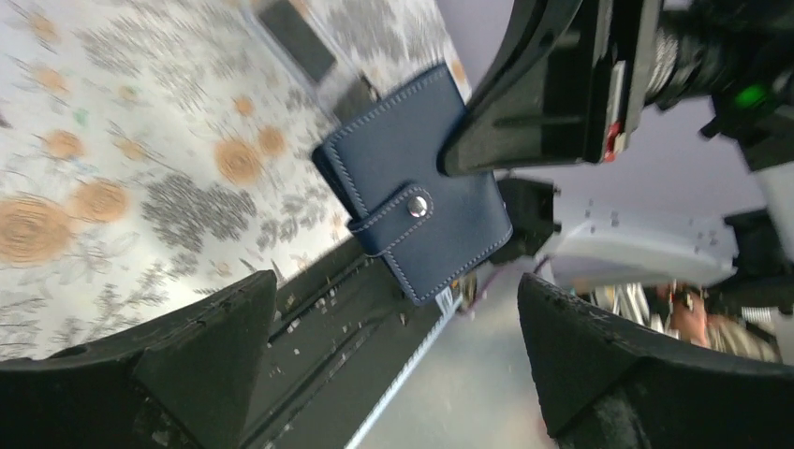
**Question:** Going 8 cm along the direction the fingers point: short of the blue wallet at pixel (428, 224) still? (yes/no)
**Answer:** no

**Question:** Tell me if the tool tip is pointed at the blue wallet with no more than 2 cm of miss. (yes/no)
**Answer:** no

